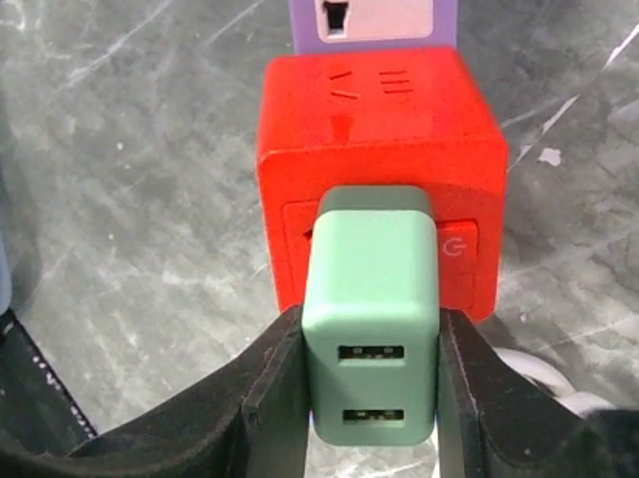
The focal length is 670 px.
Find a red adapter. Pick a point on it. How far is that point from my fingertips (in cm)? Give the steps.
Where the fingertips would meet: pixel (379, 321), depth ≈ 14.9 cm
Red adapter: pixel (376, 119), depth ≈ 16.2 cm
Ahead = object depth - fingertip depth = 16.2 - 14.9 = 1.3 cm
Right of the fingertips ≈ -0.1 cm
Down from the fingertips ≈ -4.7 cm
Distance = √(ahead² + right² + down²) = √(1.3² + (-0.1)² + (-4.7)²) = 4.9 cm
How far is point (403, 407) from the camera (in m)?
0.09
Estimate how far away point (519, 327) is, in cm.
25.2
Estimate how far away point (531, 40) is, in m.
0.25
